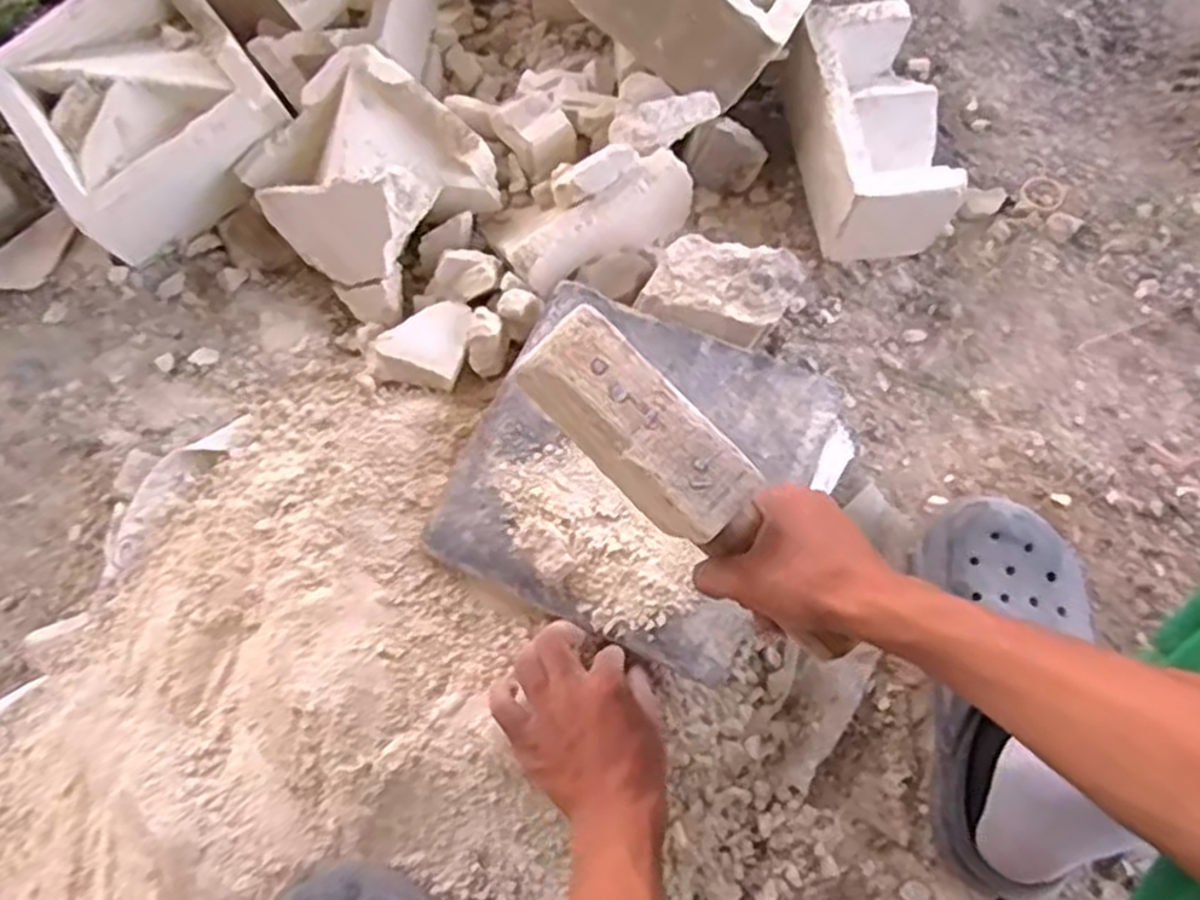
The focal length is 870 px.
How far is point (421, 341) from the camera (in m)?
0.71
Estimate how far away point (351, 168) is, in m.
0.70
